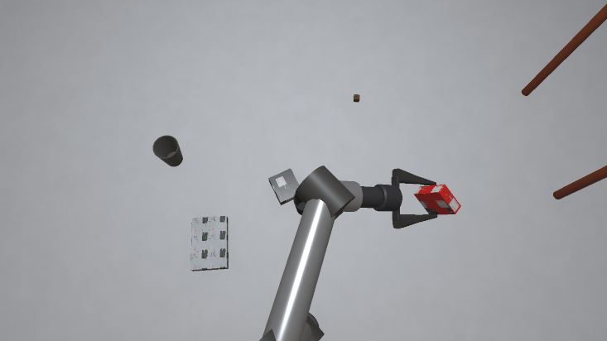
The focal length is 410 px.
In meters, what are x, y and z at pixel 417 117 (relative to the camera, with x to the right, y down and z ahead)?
(0.392, -0.183, 1.418)

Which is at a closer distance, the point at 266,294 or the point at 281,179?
the point at 266,294

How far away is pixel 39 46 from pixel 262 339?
1.399m

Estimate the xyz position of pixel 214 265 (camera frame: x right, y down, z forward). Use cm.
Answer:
(-25.6, 27.4, 120.3)

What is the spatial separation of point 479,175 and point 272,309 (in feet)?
3.012

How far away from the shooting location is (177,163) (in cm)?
131.9

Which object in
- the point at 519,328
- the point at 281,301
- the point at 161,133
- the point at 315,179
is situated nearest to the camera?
the point at 281,301

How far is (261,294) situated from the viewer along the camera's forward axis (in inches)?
47.55

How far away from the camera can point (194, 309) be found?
1190 millimetres

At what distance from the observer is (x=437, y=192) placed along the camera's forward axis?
92.9 centimetres

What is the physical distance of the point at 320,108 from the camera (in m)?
1.422

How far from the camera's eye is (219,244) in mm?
1224

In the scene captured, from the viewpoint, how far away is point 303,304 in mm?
710

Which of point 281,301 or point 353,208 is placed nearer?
point 281,301

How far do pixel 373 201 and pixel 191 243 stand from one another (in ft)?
2.010

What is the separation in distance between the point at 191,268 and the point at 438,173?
0.822 meters

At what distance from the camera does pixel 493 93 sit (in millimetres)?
1457
